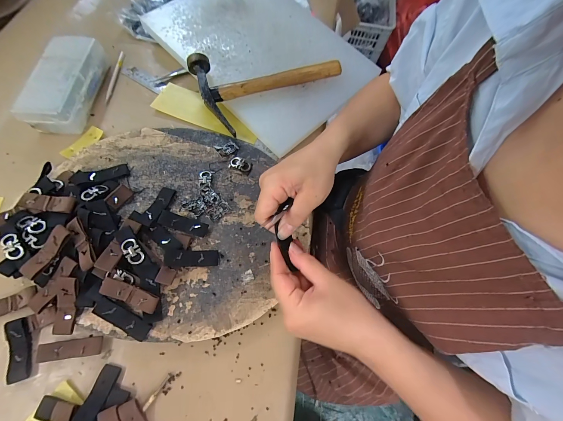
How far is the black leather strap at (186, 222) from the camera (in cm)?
32.4
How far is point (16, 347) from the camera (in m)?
0.268
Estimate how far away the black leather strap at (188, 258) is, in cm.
30.7
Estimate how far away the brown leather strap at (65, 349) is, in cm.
27.9
